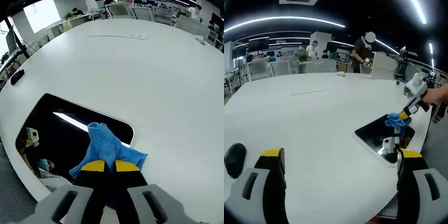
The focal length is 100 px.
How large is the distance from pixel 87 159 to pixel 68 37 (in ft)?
2.281

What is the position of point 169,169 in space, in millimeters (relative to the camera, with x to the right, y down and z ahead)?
(84, 81, 111)

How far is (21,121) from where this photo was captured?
7.22 inches

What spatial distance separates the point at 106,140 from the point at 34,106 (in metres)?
0.210

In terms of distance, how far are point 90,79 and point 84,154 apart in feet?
0.513

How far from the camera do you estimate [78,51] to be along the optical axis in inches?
12.05

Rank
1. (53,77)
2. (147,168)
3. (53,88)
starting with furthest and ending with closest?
(53,77)
(53,88)
(147,168)

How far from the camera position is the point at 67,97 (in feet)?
0.635

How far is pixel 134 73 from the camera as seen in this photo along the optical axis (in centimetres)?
20.8

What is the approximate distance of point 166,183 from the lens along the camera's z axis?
0.102 metres

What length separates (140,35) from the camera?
1.104 feet

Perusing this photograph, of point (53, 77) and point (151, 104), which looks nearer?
point (151, 104)

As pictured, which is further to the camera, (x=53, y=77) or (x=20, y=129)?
(x=53, y=77)

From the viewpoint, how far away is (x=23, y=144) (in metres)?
0.147

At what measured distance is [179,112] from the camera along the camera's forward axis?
15.2 cm

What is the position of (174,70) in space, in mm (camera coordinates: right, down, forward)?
(162, -105, 207)

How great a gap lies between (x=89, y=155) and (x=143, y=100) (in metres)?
0.125

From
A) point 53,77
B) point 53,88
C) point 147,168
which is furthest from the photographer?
point 53,77

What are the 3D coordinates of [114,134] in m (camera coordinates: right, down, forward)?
(0.004, 0.032, 0.143)

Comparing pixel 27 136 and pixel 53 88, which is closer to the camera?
pixel 27 136

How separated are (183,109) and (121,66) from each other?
16.5 centimetres

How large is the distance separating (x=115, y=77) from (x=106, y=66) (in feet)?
0.154

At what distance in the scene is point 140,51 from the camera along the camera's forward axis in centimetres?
25.8
